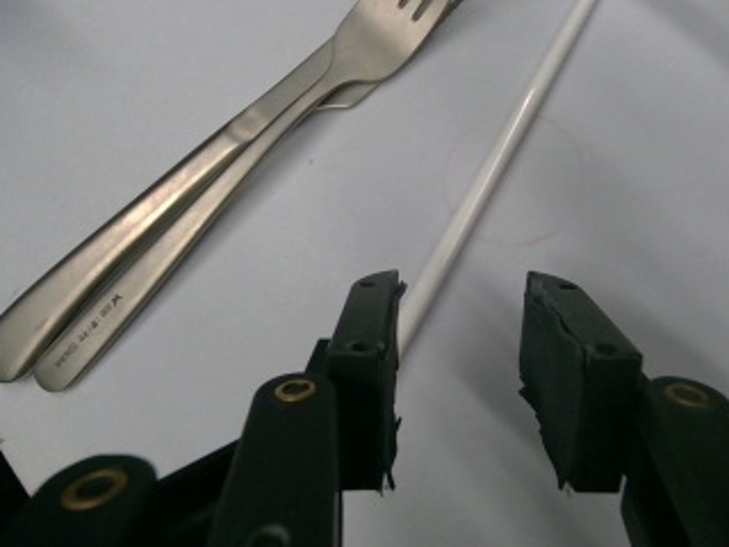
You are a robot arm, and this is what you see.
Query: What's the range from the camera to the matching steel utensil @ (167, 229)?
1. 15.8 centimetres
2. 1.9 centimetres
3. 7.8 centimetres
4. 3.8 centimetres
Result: 1
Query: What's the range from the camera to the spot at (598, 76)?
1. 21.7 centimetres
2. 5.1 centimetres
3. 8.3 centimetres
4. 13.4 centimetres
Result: 4
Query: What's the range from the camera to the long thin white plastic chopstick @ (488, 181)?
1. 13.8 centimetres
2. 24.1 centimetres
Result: 1
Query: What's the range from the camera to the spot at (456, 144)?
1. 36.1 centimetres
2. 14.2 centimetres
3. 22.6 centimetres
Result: 2
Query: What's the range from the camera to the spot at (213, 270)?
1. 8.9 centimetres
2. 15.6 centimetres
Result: 2
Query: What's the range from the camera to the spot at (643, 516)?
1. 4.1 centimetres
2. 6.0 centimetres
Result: 2
